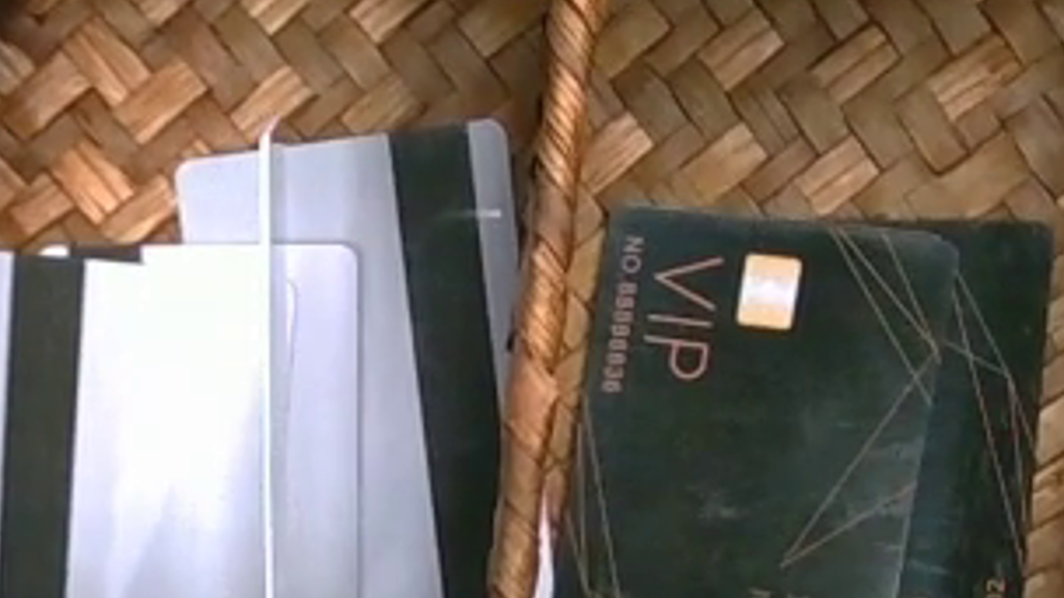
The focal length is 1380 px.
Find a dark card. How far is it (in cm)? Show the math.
Location: (761, 358)
Edges: (576, 450), (912, 501)
Span in the image = √((912 − 576)² + (501 − 450)²) = 340 px
Physical span ≈ 5.4 cm
Distance = focal length × physical span / span in the image = 1380 × 5.4 / 340 = 21.9 cm
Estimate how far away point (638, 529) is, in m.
0.225
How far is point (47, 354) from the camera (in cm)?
23.0
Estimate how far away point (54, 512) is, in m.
0.234
